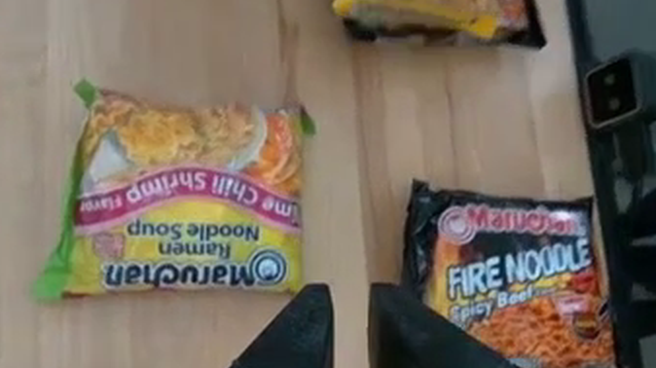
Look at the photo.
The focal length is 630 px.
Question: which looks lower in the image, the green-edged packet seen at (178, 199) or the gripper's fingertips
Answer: the gripper's fingertips

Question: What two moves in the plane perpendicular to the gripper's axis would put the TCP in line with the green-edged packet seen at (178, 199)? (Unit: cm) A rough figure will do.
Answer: left 7 / down 6

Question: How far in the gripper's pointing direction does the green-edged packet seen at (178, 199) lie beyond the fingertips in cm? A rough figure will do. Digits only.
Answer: 21

